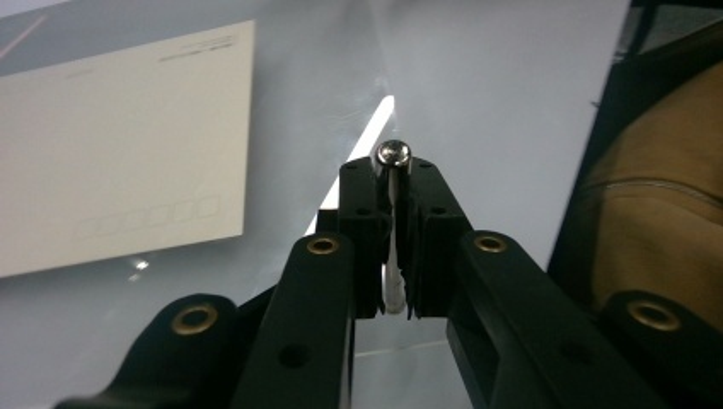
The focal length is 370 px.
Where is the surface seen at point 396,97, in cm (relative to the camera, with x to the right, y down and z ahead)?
(1.8, -5.7, 19.6)

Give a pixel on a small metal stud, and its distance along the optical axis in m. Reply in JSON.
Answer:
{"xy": [393, 154], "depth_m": 0.101}

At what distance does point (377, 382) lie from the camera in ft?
0.401

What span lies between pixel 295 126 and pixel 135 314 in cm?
11.0

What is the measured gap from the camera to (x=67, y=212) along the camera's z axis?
0.610ft

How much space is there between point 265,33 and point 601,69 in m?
0.200

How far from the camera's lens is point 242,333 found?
6.5 cm

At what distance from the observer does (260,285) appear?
144 millimetres

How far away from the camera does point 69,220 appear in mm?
182

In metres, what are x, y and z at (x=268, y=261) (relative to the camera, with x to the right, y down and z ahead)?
(-0.038, 0.023, 0.150)

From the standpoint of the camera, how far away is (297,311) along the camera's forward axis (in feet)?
0.200

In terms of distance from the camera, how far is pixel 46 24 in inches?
10.85

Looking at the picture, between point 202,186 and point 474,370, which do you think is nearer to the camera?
point 474,370

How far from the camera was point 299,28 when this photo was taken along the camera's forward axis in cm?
24.1

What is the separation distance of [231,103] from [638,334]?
8.12 inches

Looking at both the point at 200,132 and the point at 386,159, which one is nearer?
the point at 386,159

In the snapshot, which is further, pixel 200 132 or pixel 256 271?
pixel 200 132

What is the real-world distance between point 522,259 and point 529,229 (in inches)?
3.28
